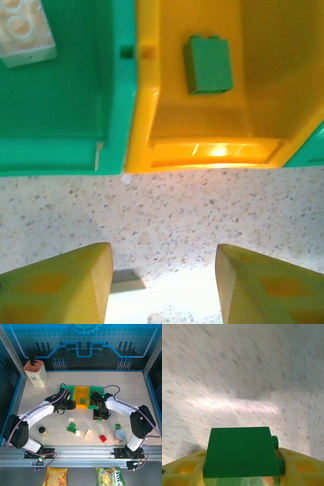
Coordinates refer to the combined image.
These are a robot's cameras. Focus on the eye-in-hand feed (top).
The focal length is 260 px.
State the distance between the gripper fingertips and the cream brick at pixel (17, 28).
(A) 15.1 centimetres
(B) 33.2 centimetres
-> (A) 15.1 centimetres
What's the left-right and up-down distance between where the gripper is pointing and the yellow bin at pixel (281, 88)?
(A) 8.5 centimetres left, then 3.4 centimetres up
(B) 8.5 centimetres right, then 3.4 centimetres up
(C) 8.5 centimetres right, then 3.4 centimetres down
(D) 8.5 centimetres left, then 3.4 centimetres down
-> (B) 8.5 centimetres right, then 3.4 centimetres up
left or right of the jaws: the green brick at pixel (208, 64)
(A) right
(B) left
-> (A) right
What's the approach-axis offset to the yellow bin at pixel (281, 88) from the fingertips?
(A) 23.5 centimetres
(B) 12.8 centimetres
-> (B) 12.8 centimetres
